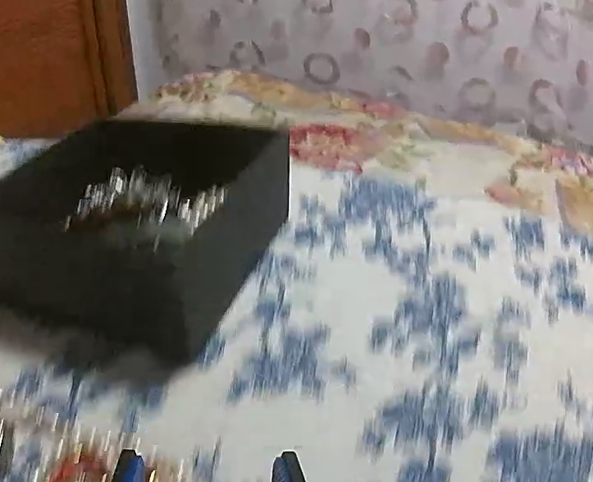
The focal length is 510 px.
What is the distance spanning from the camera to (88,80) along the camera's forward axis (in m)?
1.296

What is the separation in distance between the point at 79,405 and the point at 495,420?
166mm

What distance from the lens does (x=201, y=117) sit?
124.7cm

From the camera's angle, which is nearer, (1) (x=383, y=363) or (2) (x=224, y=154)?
(1) (x=383, y=363)

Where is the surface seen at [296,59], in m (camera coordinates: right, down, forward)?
(0.024, -0.791, 2.108)

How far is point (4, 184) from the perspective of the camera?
230 mm

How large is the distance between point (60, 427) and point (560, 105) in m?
2.127

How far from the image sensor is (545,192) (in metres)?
1.038

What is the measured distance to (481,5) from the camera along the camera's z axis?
1753 mm

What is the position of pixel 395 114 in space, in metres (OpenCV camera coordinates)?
(0.281, -0.356, 1.368)

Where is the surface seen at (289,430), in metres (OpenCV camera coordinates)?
(-0.002, 0.068, 0.174)

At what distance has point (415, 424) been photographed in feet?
0.584

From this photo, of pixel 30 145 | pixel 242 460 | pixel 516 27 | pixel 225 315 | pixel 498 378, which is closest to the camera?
pixel 242 460

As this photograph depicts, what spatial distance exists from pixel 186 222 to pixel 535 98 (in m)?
1.987

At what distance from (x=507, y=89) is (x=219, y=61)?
1247 mm

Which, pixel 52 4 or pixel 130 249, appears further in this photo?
pixel 52 4

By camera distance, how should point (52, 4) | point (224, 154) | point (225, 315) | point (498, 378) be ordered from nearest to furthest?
point (498, 378)
point (225, 315)
point (224, 154)
point (52, 4)

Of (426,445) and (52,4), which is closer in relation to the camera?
(426,445)

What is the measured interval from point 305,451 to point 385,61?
6.710ft

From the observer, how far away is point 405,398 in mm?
188

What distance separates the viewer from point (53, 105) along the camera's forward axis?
3.876 ft

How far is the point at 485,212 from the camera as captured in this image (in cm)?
31.3

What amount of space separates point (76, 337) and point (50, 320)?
0.018 m
